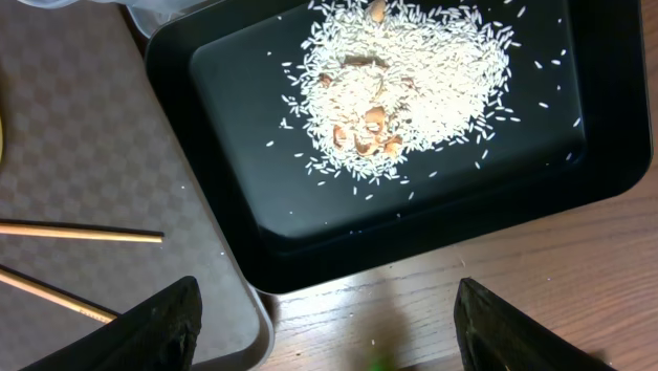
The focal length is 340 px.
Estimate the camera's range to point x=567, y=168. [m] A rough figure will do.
0.25 meters
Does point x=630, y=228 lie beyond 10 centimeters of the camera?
Yes
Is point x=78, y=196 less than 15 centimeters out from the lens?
No
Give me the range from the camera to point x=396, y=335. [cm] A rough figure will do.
30 centimeters
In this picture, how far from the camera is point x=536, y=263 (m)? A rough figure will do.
0.28 meters
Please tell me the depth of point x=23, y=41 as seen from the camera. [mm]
229 millimeters
